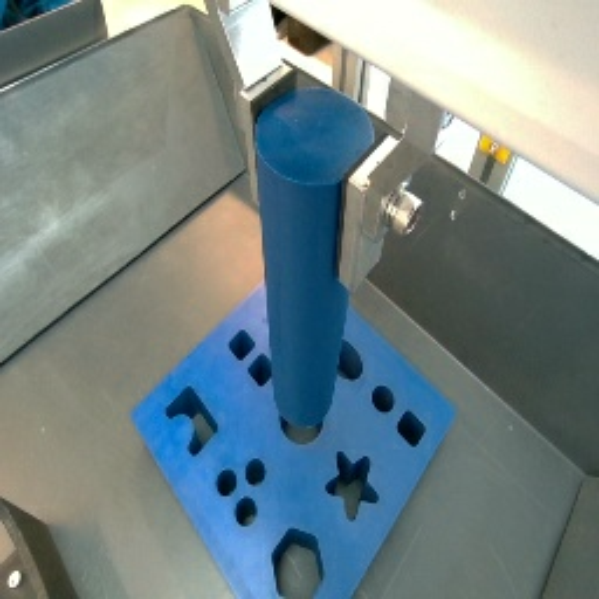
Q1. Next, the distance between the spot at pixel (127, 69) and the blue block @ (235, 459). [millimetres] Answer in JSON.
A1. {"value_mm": 430}

